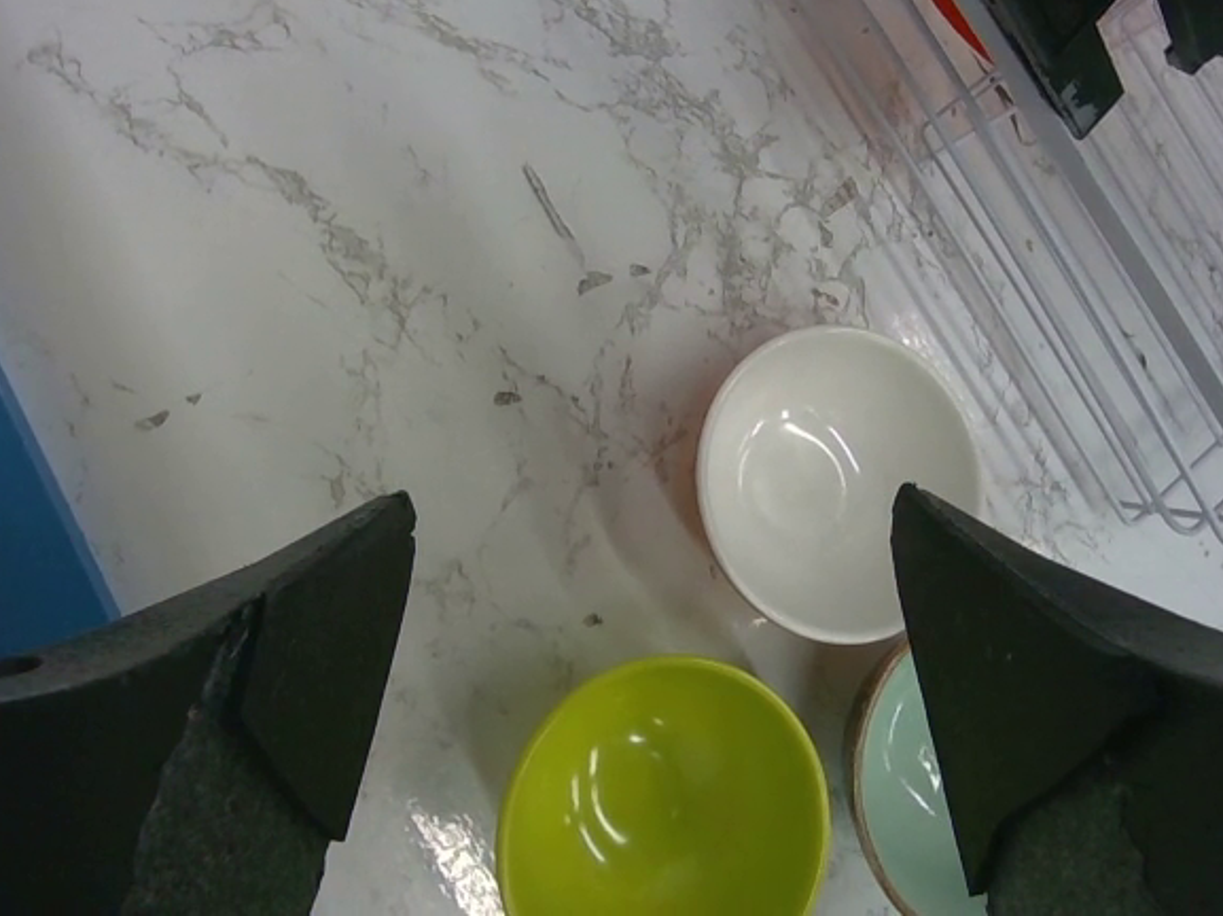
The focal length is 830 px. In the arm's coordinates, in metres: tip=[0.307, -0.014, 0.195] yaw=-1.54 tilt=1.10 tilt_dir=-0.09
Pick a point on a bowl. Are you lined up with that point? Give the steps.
Bowl: at (668, 794)
Where the gripper would land if lowered vertically: (547, 552)
Error right in the picture ≈ 0.043 m
Error up in the picture ≈ -0.087 m
Picture right, in the arm's axes = (cos(yaw), sin(yaw)) = (cos(-1.54), sin(-1.54)) = (0.031, -1.000)
Picture up, in the arm's axes = (-sin(yaw), cos(yaw)) = (1.000, 0.031)
Move = error right × picture right + error up × picture up = 0.043 × (0.031, -1.000) + (-0.087) × (1.000, 0.031) = (-0.086, -0.046) m
Goal = tip + move = (0.307, -0.014) + (-0.086, -0.046) = (0.221, -0.060) m
Length of the move = √((-0.086)² + (-0.046)²) = 0.098 m
Lined up (within 0.02 m)? 0.098 ≥ 0.02, so no
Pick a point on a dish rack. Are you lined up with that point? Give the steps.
Dish rack: at (1143, 370)
Where the gripper would land if lowered vertically: (547, 552)
Error right in the picture ≈ 0.301 m
Error up in the picture ≈ 0.092 m
Picture right, in the arm's axes = (cos(yaw), sin(yaw)) = (cos(-1.54), sin(-1.54)) = (0.031, -1.000)
Picture up, in the arm's axes = (-sin(yaw), cos(yaw)) = (1.000, 0.031)
Move = error right × picture right + error up × picture up = 0.301 × (0.031, -1.000) + 0.092 × (1.000, 0.031) = (0.101, -0.298) m
Goal = tip + move = (0.307, -0.014) + (0.101, -0.298) = (0.408, -0.312) m
Length of the move = √(0.101² + (-0.298)²) = 0.315 m
Lined up (within 0.02 m)? 0.315 ≥ 0.02, so no
